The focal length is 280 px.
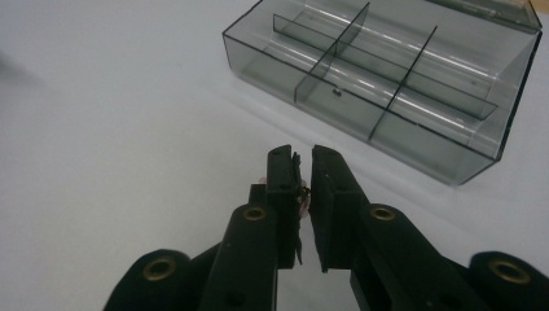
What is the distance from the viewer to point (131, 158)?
198mm

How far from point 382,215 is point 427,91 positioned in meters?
0.175

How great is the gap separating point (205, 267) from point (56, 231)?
162 millimetres

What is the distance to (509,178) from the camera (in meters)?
0.187

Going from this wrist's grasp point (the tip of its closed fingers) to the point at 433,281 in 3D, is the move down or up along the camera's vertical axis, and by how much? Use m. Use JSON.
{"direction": "down", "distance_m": 0.017}

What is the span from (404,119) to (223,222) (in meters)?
0.122

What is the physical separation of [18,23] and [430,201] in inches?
15.52

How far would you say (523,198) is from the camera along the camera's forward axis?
0.180 m

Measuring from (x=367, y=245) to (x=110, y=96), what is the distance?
0.763ft

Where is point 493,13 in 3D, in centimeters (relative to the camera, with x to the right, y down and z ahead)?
(15.8, -10.2, 20.1)

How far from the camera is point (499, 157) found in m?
0.142

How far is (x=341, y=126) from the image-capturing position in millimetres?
203

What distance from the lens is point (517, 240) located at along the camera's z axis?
6.56 inches

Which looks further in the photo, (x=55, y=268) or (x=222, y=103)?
(x=222, y=103)

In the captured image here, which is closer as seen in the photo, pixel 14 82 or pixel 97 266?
pixel 97 266

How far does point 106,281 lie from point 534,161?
0.285 m

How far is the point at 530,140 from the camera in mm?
201

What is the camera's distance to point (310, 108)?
0.206 metres

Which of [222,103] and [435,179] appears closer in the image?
[435,179]

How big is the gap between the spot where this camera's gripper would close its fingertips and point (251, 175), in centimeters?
8.2

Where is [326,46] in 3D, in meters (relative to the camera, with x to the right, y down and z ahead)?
(0.044, -0.091, 0.235)

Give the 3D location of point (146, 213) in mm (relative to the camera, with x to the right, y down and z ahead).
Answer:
(-81, 37, 178)

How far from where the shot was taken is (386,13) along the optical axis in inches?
9.48

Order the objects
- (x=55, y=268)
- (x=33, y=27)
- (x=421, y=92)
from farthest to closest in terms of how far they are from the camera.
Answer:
(x=33, y=27) > (x=421, y=92) > (x=55, y=268)

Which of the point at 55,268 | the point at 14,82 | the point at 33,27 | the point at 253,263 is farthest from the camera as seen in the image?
the point at 33,27

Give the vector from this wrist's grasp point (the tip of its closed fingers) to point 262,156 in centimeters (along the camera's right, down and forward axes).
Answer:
(-1.7, -0.6, 8.6)

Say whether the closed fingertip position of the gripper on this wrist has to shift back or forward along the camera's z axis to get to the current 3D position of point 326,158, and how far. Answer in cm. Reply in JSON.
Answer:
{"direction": "back", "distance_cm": 2.0}
